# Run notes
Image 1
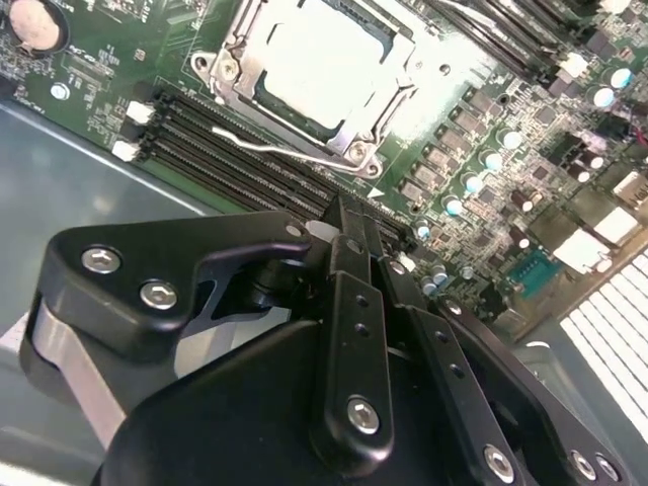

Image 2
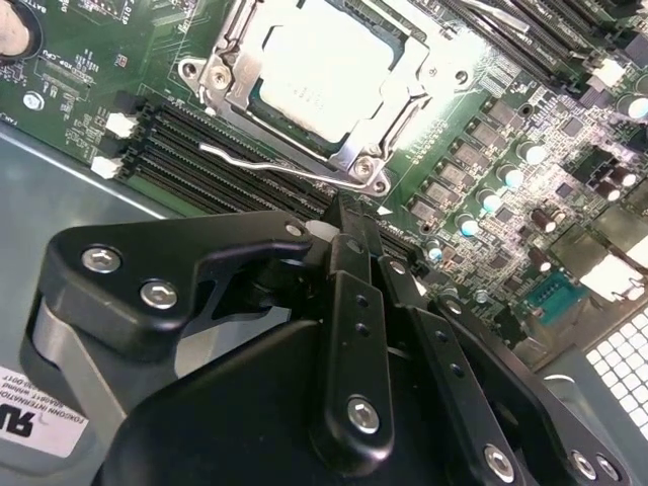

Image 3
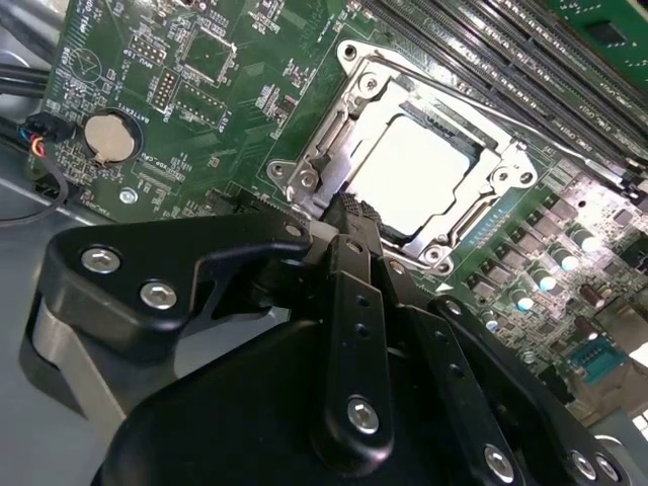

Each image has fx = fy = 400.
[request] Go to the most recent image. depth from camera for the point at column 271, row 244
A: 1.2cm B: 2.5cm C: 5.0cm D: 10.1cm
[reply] D
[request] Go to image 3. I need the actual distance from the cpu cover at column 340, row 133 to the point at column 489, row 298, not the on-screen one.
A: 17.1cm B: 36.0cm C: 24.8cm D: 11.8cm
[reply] D
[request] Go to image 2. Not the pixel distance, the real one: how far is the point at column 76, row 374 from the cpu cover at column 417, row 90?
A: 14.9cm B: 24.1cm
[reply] A
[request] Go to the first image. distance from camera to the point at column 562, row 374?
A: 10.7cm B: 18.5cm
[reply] B
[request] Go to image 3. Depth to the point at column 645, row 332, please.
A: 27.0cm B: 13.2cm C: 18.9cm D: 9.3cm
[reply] C
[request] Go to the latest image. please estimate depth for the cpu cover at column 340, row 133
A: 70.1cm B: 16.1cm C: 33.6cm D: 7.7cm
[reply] B
